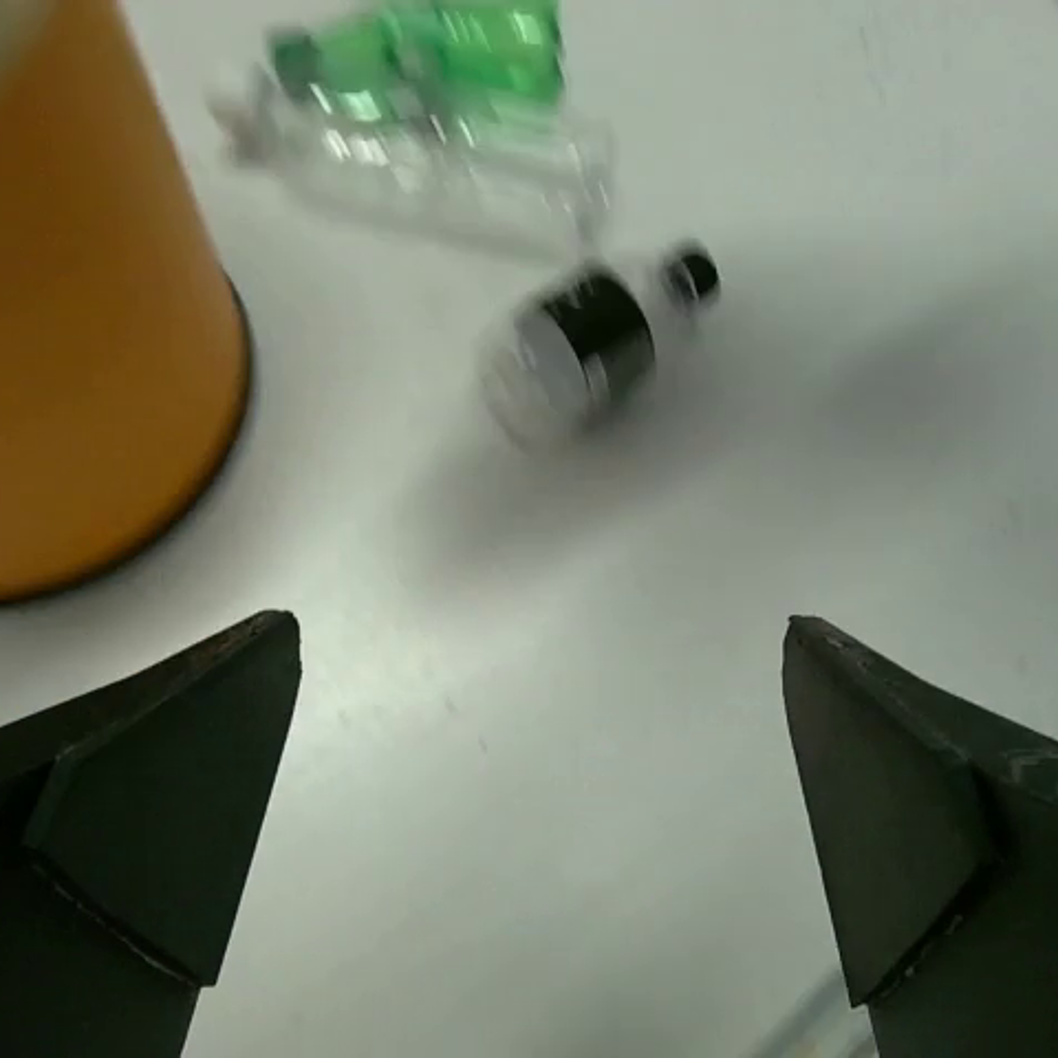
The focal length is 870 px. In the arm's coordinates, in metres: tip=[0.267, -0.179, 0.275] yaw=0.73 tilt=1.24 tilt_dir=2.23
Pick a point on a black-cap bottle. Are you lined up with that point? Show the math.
Black-cap bottle: at (580, 351)
Where the gripper would land if lowered straight down: (450, 771)
Gap right in the picture ≈ 0.050 m
Gap up in the picture ≈ 0.190 m
Picture right, in the arm's axes = (cos(yaw), sin(yaw)) = (cos(0.73), sin(0.73)) = (0.745, 0.667)
Picture up, in the arm's axes = (-sin(yaw), cos(yaw)) = (-0.667, 0.745)
Move = gap right * picture right + gap up * picture up = 0.050 * (0.745, 0.667) + 0.190 * (-0.667, 0.745) = (-0.089, 0.175) m
Target = tip + move = (0.267, -0.179) + (-0.089, 0.175) = (0.178, -0.004) m
Distance to move = sqrt((-0.089)^2 + 0.175^2) = 0.196 m
Lined up (within 0.02 m)? 0.196 >= 0.02, so no
